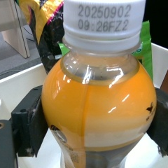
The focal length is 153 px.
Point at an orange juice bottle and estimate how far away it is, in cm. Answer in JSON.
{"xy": [98, 105], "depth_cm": 5.6}
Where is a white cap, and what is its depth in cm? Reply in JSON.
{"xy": [103, 16], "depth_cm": 4.7}
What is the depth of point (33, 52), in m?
1.642
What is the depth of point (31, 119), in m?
0.070
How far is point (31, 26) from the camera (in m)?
0.176
